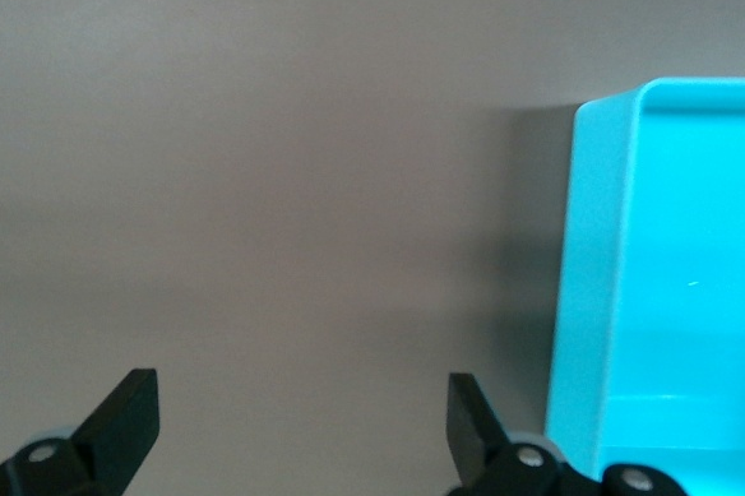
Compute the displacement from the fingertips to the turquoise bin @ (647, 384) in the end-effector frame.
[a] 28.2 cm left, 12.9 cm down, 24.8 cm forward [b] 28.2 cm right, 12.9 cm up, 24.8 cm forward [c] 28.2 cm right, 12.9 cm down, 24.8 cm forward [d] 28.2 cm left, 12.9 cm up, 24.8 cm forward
c
